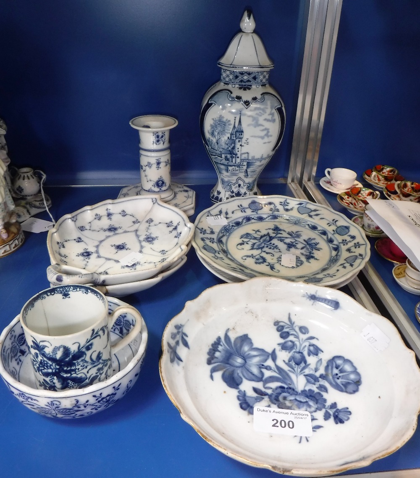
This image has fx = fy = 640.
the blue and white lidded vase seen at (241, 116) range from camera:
34.9 inches
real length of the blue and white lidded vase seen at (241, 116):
10.2 inches
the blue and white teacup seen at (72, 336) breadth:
4.4 inches
